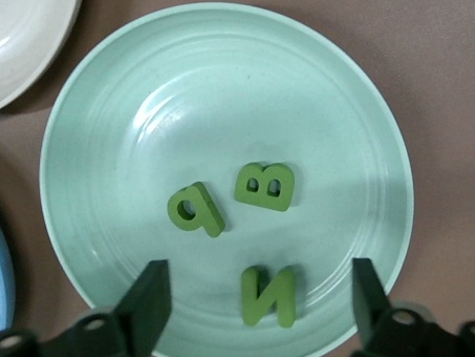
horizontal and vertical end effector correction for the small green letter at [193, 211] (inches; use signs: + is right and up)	(-1.7, +0.1)
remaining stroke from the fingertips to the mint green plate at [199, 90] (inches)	2.7
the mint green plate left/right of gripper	left
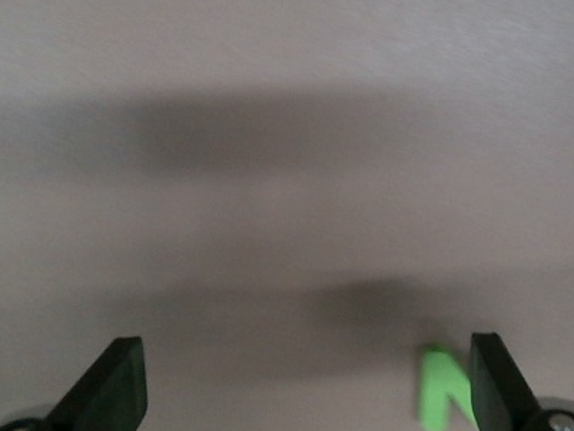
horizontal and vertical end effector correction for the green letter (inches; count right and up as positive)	(+1.9, -1.3)
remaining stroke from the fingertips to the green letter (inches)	1.3
